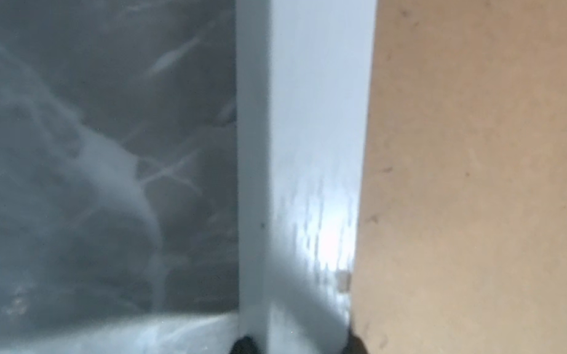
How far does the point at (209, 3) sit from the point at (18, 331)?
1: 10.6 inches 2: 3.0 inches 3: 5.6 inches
2

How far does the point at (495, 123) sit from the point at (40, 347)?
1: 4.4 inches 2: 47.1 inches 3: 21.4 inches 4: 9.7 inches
1

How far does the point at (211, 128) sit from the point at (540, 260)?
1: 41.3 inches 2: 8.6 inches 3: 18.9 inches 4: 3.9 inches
4

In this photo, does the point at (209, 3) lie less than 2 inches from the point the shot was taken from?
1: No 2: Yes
1

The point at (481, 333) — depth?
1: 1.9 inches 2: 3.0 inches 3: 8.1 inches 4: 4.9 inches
4

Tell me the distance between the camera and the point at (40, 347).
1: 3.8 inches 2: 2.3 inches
1

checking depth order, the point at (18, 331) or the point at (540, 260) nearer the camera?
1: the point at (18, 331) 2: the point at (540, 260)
1

